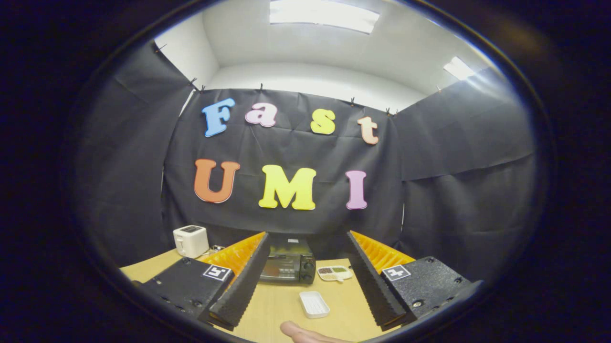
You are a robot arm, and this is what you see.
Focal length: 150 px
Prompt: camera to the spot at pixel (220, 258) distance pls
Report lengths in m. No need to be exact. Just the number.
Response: 0.08

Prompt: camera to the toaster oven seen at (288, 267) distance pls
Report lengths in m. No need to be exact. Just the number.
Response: 0.49

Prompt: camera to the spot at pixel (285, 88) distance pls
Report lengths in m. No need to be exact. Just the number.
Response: 1.15

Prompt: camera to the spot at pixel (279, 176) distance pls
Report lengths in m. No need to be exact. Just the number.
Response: 0.96

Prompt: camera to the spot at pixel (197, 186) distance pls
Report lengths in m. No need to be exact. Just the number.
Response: 0.80

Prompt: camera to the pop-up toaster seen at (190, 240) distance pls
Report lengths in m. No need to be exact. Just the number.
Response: 0.50

